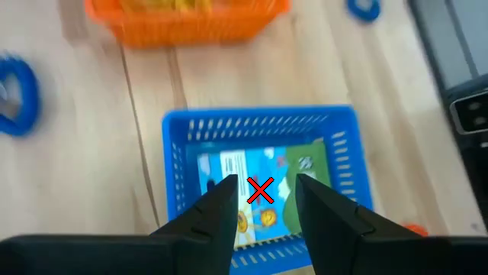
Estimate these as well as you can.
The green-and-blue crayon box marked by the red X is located 8.2 cm from the end effector's fingertips.
